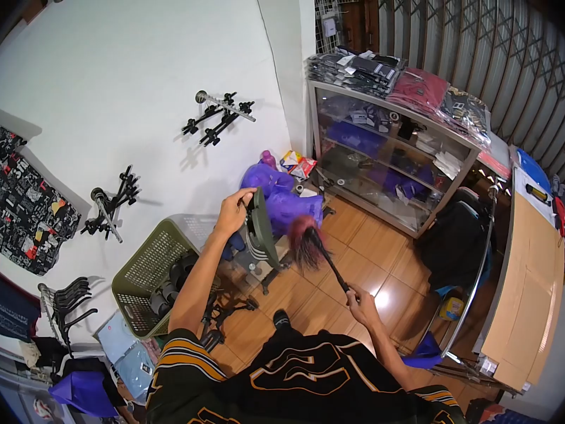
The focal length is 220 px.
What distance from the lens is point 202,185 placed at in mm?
1176

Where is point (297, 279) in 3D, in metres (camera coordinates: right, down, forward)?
(0.113, 0.494, 1.549)

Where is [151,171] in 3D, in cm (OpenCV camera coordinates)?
(-60.6, -19.1, 86.5)

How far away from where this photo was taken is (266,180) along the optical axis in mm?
1236

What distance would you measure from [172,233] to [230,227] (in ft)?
2.56

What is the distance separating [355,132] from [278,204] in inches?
43.95

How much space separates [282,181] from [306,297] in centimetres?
84.5

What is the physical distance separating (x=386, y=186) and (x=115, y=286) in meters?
1.76

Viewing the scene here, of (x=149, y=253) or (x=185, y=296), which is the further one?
(x=149, y=253)

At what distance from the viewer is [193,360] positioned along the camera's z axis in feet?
0.87

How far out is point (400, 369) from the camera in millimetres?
358

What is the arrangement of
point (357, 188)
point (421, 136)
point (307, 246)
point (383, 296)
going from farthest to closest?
point (357, 188) > point (383, 296) > point (421, 136) > point (307, 246)

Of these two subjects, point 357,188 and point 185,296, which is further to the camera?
point 357,188

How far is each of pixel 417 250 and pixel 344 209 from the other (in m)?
0.70

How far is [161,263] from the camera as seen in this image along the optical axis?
1.15m

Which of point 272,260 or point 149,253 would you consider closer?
point 272,260

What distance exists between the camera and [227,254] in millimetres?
1358

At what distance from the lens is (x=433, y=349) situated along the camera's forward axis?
2.077 ft

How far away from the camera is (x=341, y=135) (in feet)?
5.77

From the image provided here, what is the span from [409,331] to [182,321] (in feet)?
5.14

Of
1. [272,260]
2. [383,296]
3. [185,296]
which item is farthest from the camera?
[383,296]

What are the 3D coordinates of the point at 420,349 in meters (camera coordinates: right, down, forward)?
(0.610, 0.602, 0.664)

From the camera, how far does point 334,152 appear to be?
1.78m
